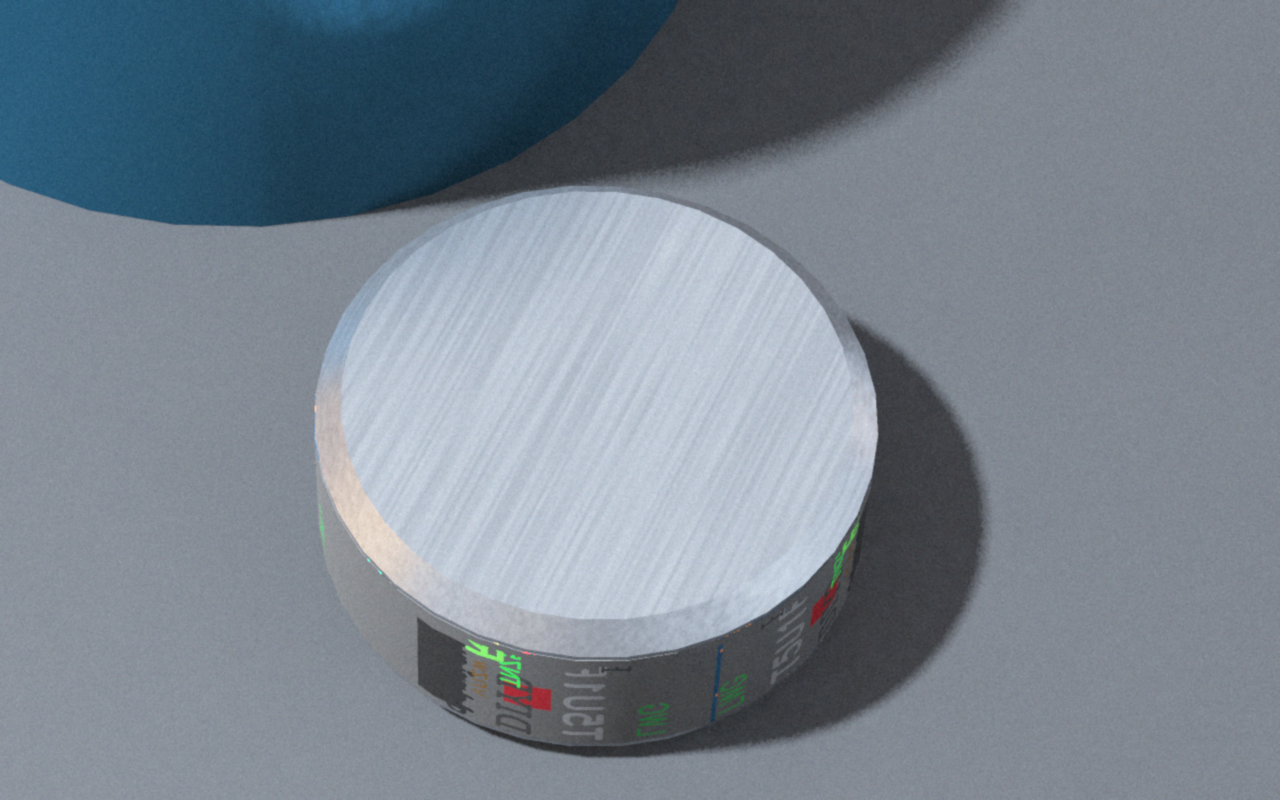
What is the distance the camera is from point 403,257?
0.646 metres

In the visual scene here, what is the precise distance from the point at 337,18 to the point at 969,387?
0.119 meters

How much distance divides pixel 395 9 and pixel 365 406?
6.4 centimetres

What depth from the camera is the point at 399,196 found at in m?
0.692

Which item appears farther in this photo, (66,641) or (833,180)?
(833,180)

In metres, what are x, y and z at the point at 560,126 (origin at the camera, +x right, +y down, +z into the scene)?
(-0.013, -0.046, 0.703)

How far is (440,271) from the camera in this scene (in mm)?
643

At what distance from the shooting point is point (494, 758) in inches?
25.08

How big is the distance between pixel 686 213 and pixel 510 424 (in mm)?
48

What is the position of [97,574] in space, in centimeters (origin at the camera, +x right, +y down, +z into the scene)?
(-8.4, 2.7, 65.2)

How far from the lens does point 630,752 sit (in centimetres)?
63.8

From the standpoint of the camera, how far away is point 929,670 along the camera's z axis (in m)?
0.648

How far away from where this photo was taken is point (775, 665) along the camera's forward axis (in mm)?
634

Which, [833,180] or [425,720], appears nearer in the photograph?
[425,720]

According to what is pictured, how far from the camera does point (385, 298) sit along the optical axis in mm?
640

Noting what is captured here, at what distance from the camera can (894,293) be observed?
0.687 m

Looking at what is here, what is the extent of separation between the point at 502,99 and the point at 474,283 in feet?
0.167

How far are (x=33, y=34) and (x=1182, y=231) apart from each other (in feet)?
0.627

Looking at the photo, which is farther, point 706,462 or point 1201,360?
point 1201,360

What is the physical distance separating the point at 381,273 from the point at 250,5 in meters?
0.045

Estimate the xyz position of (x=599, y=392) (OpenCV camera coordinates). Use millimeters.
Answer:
(-6, -1, 632)
